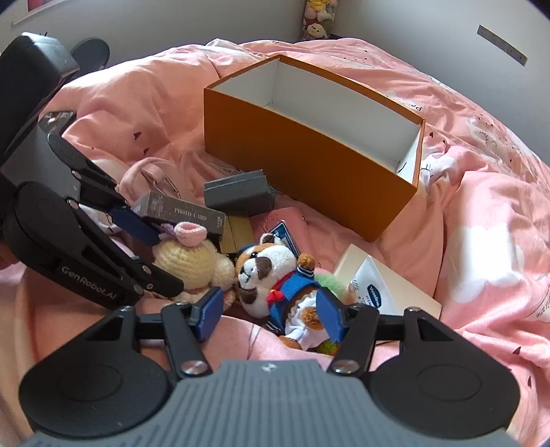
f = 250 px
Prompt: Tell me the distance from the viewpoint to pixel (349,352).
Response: 6.5 cm

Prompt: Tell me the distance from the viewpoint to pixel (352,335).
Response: 7.6 cm

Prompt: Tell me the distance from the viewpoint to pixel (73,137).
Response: 23.7 cm

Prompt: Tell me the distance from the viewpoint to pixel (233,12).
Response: 127.3 cm

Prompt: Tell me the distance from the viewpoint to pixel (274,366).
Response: 5.5 cm

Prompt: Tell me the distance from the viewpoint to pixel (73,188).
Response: 12.8 cm

